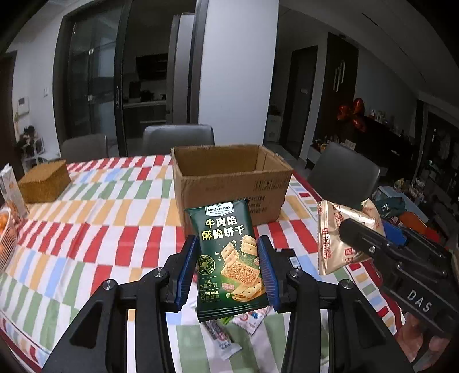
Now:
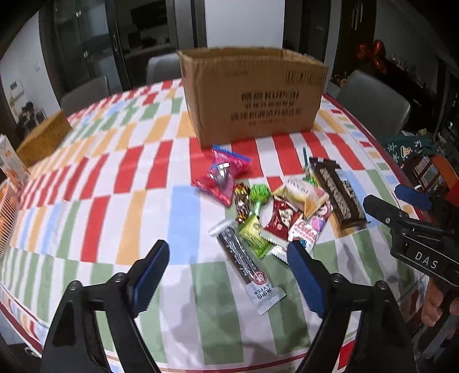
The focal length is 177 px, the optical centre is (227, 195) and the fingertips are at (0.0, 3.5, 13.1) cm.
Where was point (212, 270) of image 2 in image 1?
[189, 330]
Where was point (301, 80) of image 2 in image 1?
[267, 186]
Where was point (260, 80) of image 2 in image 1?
[233, 191]
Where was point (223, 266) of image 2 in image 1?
[198, 328]
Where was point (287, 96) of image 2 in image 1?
[254, 200]
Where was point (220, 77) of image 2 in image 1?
[202, 191]
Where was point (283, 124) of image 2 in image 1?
[251, 219]
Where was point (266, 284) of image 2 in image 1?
[227, 340]
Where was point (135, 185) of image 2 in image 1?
[132, 262]
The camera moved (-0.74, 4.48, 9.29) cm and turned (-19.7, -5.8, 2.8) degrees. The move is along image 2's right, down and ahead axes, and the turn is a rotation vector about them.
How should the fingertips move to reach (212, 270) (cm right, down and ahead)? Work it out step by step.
Same point in image 1: (189, 330)
Lens distortion: too large to triangulate
Estimated depth ≈ 17.5 cm
Right of the camera ≈ -1.6 cm
Down from the camera ≈ 7.9 cm
From the fingertips = (right, down, depth) - fingertips = (-1.6, 7.9, 17.5) - (0.0, 3.5, 13.1) = (-1.6, 4.4, 4.4) cm
Between the fingers? no
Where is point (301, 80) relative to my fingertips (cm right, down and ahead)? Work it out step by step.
Same point in image 1: (267, 186)
Lens distortion: too large to triangulate
Estimated depth ≈ 21.8 cm
Right of the camera ≈ 11.7 cm
Down from the camera ≈ -18.2 cm
From the fingertips = (right, down, depth) - fingertips = (11.7, -18.2, 21.8) - (0.0, 3.5, 13.1) = (11.7, -21.7, 8.7) cm
Between the fingers? no
